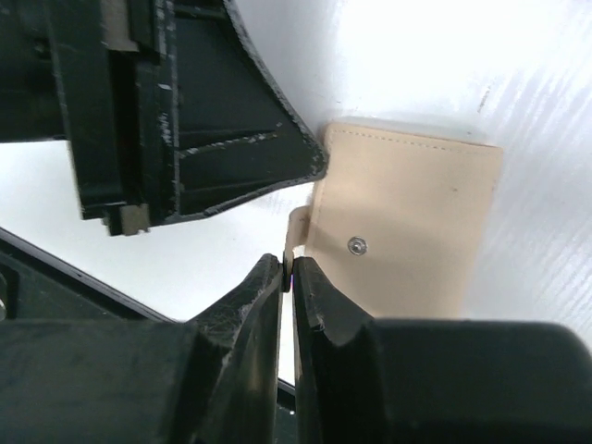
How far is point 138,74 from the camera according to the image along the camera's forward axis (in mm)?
94

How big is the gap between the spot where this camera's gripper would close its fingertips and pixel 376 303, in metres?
0.052

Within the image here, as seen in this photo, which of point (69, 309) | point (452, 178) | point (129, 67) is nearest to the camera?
point (129, 67)

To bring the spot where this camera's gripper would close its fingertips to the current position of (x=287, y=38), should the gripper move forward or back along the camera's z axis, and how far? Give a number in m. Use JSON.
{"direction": "forward", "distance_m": 0.019}

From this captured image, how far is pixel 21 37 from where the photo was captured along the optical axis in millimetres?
85

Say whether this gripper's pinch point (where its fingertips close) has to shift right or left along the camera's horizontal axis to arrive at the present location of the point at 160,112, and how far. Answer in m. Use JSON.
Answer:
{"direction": "left", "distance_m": 0.035}

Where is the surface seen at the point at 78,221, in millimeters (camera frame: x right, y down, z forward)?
(-148, 2, 248)

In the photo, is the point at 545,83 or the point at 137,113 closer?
the point at 137,113

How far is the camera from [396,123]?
16.6cm

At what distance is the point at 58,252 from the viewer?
264mm

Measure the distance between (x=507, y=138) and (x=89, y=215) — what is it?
0.526ft

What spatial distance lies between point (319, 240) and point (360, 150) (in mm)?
47

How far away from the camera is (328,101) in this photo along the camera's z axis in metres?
0.172

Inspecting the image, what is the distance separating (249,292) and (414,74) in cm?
12.0

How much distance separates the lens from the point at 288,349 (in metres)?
0.224

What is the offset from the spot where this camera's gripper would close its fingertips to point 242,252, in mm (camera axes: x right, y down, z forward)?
(-27, 1, 63)

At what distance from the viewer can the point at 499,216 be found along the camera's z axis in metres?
0.164

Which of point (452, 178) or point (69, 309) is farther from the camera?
point (69, 309)

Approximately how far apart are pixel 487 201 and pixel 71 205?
0.822ft

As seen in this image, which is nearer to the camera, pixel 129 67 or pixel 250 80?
pixel 129 67

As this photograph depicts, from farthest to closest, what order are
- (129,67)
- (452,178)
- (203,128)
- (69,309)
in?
1. (69,309)
2. (452,178)
3. (203,128)
4. (129,67)

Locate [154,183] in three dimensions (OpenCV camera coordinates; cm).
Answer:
(-4.2, -1.1, 10.9)

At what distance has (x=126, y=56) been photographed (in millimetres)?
93

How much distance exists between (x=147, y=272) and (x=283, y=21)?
174 millimetres

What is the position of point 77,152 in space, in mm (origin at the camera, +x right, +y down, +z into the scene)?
(-53, -16, 88)

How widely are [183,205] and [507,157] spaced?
0.136 metres

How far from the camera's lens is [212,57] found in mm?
117
